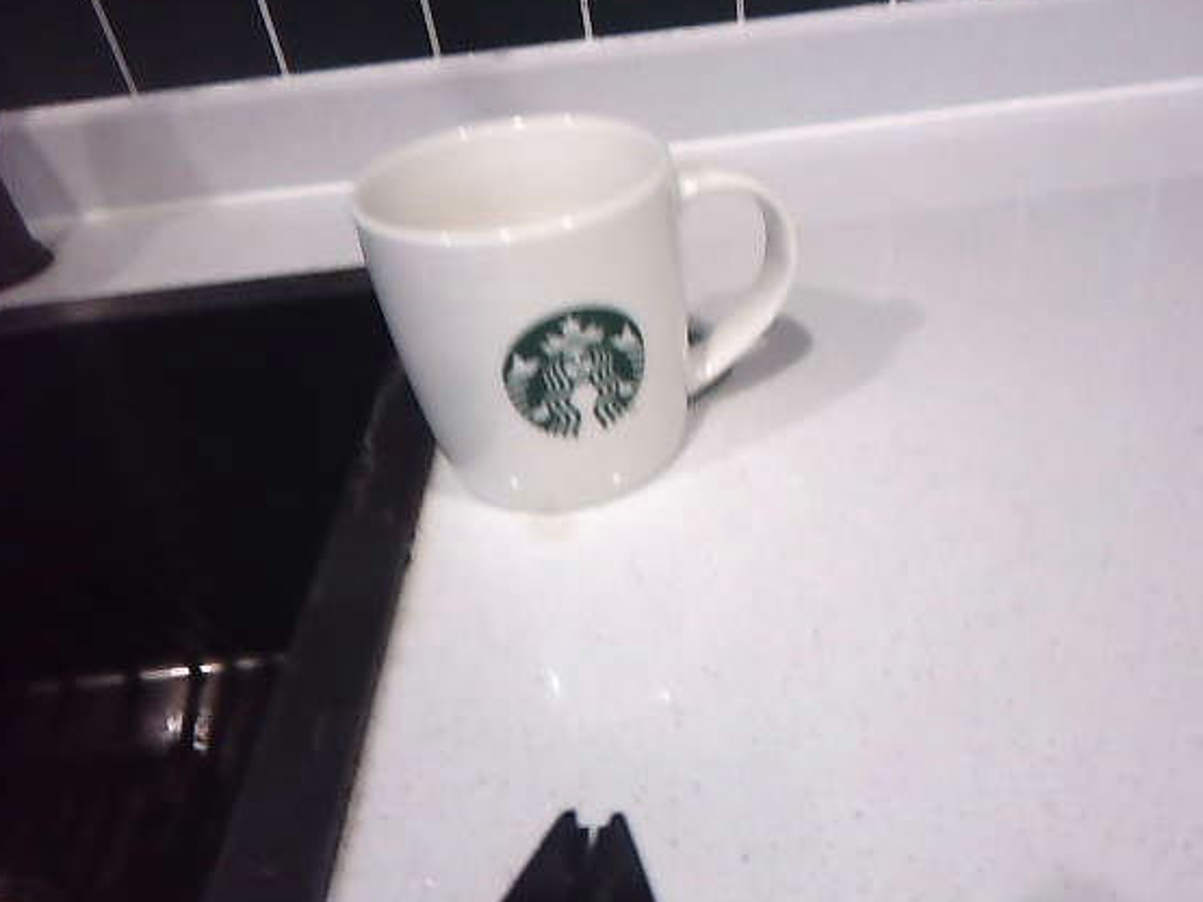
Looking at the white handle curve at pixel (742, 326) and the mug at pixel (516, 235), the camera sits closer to the mug.
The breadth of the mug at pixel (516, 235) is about 12.2 centimeters.
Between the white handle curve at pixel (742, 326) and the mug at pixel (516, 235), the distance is 10.5 centimeters.
